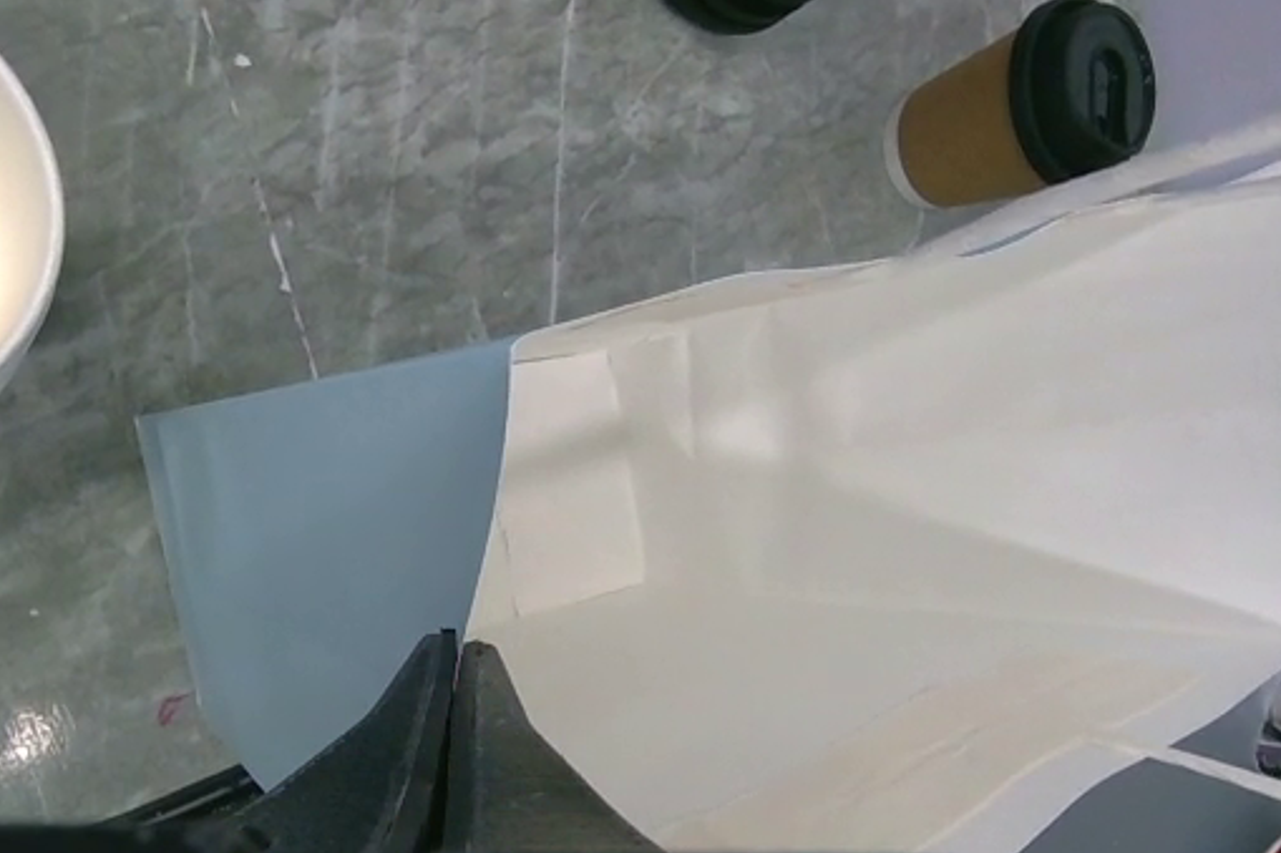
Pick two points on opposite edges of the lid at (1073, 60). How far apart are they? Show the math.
Actual size ≈ 7.7 cm
Edges: (1056, 1), (1105, 168)
Size in pixels = √((1105 - 1056)² + (168 - 1)²) = 174 px
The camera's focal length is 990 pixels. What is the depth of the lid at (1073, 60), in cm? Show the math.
Depth = focal length × actual size / size in pixels = 990 × 7.7 / 174 = 43.8 cm
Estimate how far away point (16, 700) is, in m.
0.34
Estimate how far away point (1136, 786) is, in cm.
64.9
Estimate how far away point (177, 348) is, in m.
0.36
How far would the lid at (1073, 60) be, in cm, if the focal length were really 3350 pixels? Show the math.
Depth = focal length × actual size / size in pixels = 3350 × 7.7 / 174 = 148.2 cm
